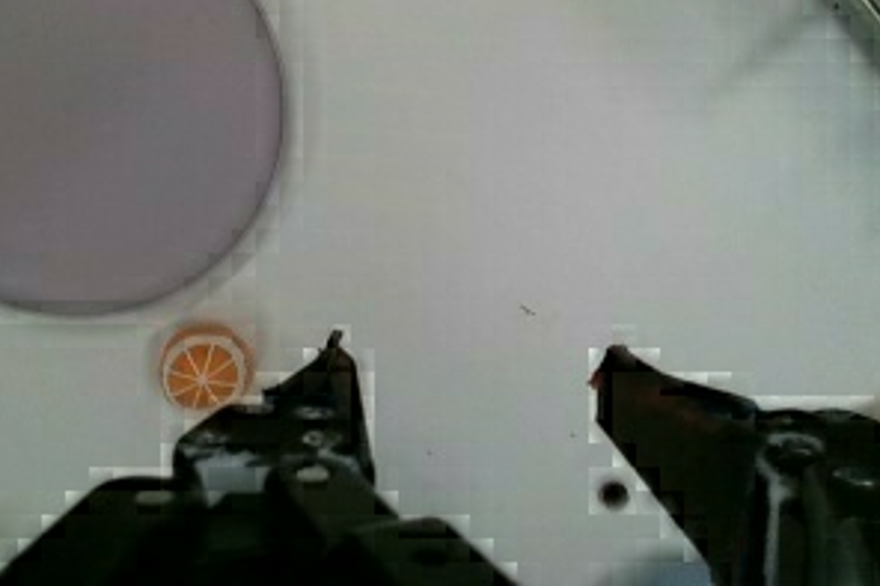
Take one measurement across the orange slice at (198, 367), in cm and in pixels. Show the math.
True size ≈ 5.3 cm
Endpoints: (159, 367), (254, 367)
Size in pixels = 254 - 159 = 95 px
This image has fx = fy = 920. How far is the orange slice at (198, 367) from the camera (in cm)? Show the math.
Distance = focal length × true size / size in pixels = 920 × 5.3 / 95 = 51.3 cm
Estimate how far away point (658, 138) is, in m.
0.526
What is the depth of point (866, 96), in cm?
52.9
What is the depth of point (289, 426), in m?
0.126
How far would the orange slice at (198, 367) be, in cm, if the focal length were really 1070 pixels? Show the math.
Distance = focal length × true size / size in pixels = 1070 × 5.3 / 95 = 59.7 cm
